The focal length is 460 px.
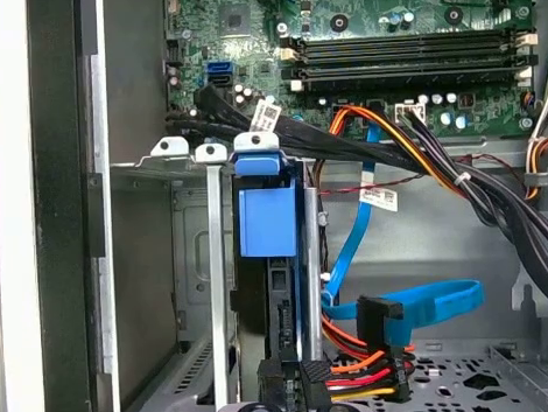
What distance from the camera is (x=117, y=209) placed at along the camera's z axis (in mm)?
226

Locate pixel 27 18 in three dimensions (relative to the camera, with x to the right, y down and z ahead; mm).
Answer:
(-92, -70, 168)

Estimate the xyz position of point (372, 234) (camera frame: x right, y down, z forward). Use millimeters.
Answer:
(70, 20, 334)

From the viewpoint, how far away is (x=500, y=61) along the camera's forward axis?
0.972 feet

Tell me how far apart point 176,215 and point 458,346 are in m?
0.222

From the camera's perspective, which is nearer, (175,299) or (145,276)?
(145,276)

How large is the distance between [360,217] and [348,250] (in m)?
0.020

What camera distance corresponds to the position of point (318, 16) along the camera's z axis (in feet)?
1.034

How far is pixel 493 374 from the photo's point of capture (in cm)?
29.2

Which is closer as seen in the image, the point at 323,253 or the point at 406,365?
the point at 406,365

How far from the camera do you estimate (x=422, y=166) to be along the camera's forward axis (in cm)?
26.0

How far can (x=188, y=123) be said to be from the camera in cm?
28.3

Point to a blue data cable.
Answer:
[416, 304]

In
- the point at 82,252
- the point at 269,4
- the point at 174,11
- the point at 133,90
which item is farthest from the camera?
the point at 174,11

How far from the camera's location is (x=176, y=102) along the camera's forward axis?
32.0 centimetres

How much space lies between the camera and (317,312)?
19.1 cm

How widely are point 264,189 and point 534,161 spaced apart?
19.7 centimetres

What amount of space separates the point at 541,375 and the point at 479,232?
3.81 inches
